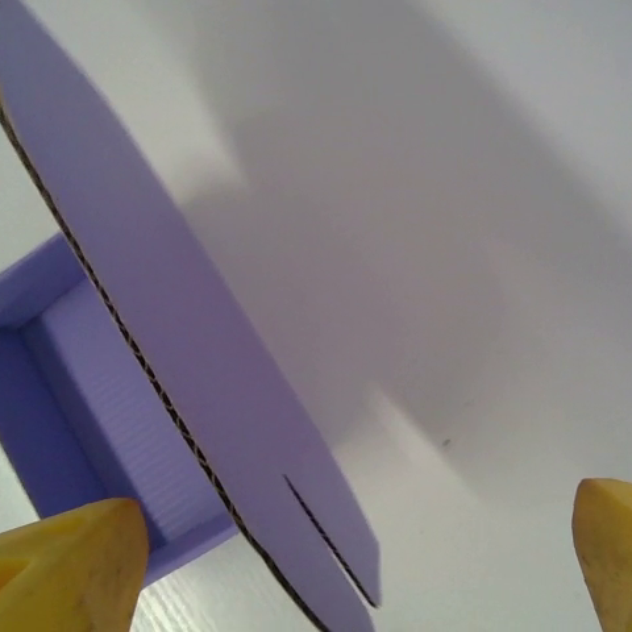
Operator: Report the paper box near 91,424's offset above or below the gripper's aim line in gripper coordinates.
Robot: Move 0.088 m down.
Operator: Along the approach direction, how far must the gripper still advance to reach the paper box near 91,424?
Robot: Around 0.137 m to go.
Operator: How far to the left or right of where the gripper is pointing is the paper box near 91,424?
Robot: 0.128 m to the left, approximately.
